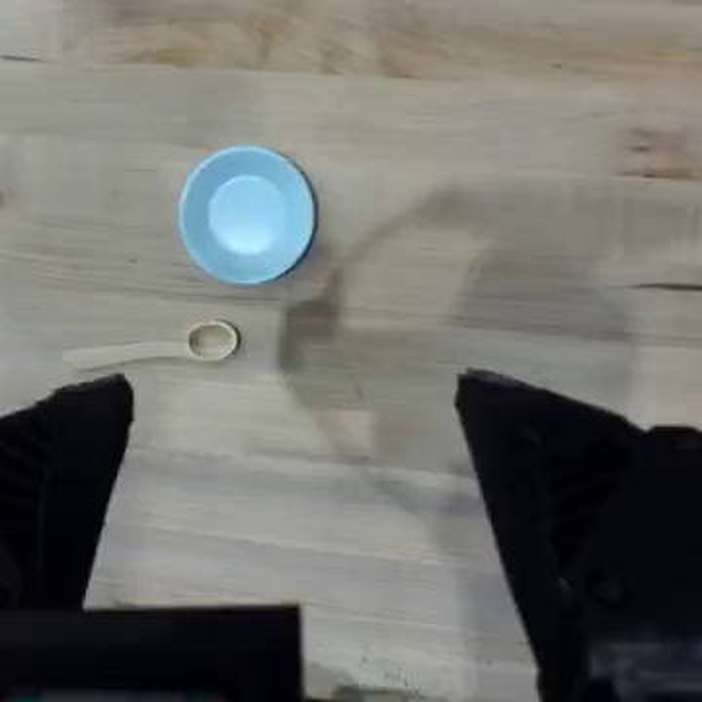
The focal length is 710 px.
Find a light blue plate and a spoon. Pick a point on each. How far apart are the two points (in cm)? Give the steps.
Light blue plate: pixel (248, 201), depth ~ 41.5 cm
Spoon: pixel (213, 340), depth ~ 43.1 cm
Gap in the image plane ~ 8.4 cm
Depth gap = 43.1 - 41.5 = 1.6 cm
Distance = sqrt(gap in the image plane**2 + depth gap**2) = sqrt(8.4**2 + 1.6**2) = 8.6 cm
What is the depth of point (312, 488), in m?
0.44
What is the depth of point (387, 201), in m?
0.41
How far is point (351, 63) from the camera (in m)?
0.40
